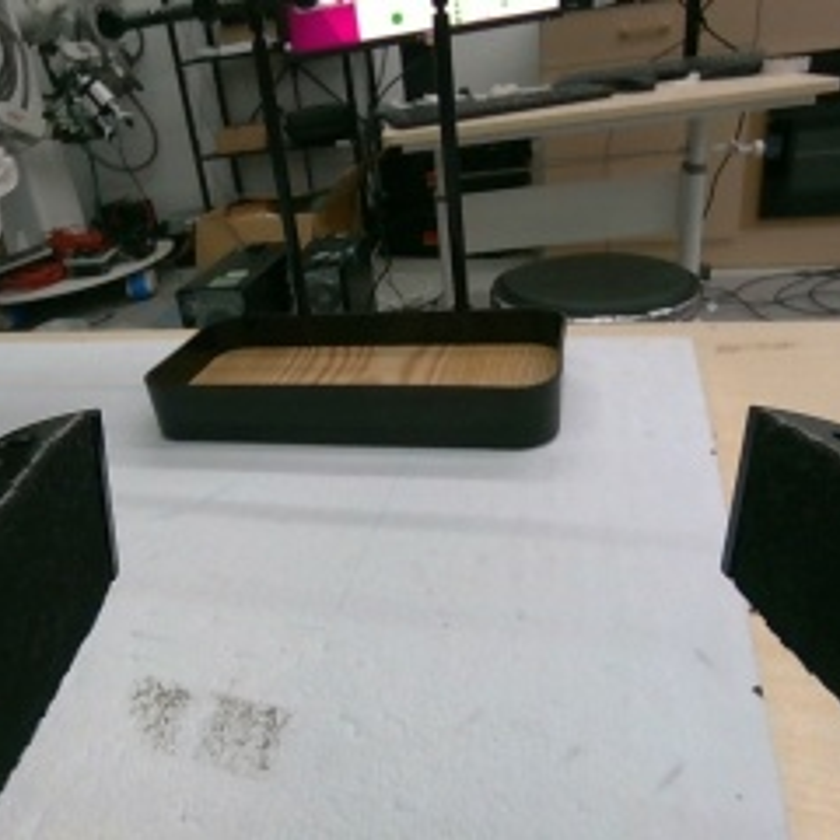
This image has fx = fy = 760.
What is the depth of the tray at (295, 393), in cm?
37.2
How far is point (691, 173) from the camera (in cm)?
171.5
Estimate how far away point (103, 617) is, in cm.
26.0
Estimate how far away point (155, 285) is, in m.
3.072
